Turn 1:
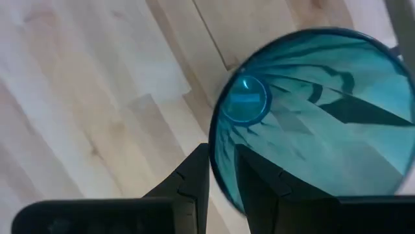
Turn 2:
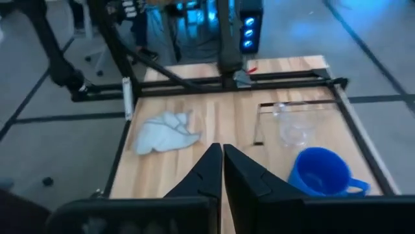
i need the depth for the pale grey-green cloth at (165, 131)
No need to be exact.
Looking through the camera, the pale grey-green cloth at (165, 131) is about 69 cm away.
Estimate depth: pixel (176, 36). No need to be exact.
Pixel (176, 36) is at a depth of 201 cm.
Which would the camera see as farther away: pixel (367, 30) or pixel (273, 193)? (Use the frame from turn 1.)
Of the two, pixel (367, 30) and pixel (273, 193), the farther is pixel (367, 30).
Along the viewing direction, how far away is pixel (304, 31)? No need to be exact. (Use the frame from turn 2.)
From the lens, pixel (304, 31) is about 259 cm away.
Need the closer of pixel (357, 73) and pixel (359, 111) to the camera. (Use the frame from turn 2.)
Between pixel (357, 73) and pixel (359, 111), the one more in the foreground is pixel (359, 111).
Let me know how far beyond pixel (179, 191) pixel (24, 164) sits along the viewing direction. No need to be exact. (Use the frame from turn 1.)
Along the optical axis, pixel (24, 164) is offset behind pixel (179, 191) by 19 cm.
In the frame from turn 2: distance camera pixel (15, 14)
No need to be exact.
In camera coordinates, pixel (15, 14) has a depth of 353 cm.
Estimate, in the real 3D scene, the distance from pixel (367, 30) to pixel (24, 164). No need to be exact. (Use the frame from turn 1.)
From pixel (367, 30) to pixel (24, 164) it is 43 cm.
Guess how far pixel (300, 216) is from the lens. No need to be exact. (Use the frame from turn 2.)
Pixel (300, 216) sits 4 cm from the camera.
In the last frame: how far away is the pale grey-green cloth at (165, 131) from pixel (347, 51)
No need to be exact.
Measured in 3D, the distance from pixel (347, 51) to the pale grey-green cloth at (165, 131) is 244 cm.
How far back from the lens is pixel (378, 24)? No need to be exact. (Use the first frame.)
The scene depth at pixel (378, 24) is 23 cm.
